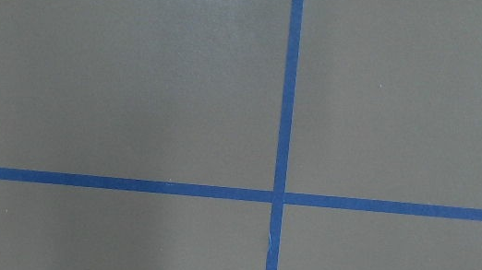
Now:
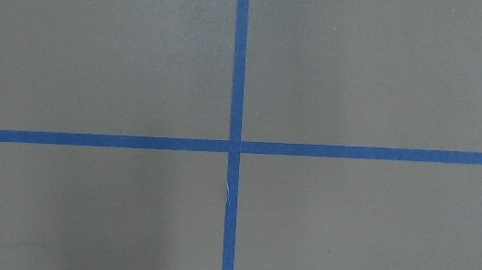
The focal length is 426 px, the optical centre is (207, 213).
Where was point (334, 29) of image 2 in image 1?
[380, 85]
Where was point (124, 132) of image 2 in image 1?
[170, 179]
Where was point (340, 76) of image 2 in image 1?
[384, 132]
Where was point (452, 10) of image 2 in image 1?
out of view
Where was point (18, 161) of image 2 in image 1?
[63, 204]
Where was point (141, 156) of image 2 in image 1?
[186, 203]
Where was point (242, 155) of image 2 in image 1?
[285, 205]
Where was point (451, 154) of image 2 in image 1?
out of view
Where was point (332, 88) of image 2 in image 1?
[376, 144]
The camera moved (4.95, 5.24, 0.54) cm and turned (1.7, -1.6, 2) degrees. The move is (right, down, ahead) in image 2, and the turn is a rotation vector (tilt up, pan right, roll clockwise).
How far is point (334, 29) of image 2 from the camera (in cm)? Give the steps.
Match in image 1: (380, 85)
Lens distortion: small
Without the rotation = (380, 85) rotated by (-1.7, 1.6, -2) degrees = (388, 91)
Disparity in y = 91 - 29 = 62 px
Pixels from centre = 91 - 213 = -122 px
Depth = (focal length * move down - pixels from centre * move ahead) / disparity = (426 * 5.24 - (-122) * 0.54) / 62 = (2232.24 - (-65.88)) / 62 = 2298.12 / 62 = 37.1 cm
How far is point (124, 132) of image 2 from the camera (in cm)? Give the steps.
Match in image 1: (170, 179)
Lens distortion: small
Without the rotation = (170, 179) rotated by (-1.7, 1.6, -2) degrees = (181, 193)
Disparity in y = 193 - 132 = 61 px
Pixels from centre = 193 - 213 = -20 px
Depth = (focal length * move down - pixels from centre * move ahead) / disparity = (426 * 5.24 - (-20) * 0.54) / 61 = (2232.24 - (-10.8)) / 61 = 2243.04 / 61 = 36.8 cm
